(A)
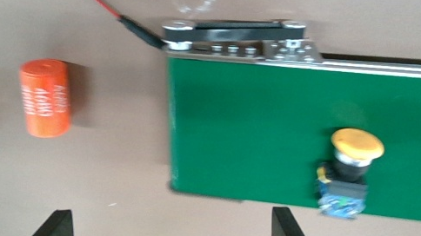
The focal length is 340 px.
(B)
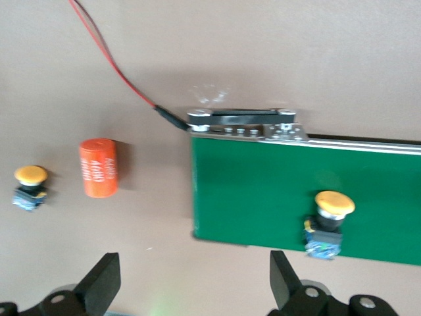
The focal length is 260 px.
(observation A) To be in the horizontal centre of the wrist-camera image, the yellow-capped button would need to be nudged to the left.
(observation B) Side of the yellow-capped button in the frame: right.
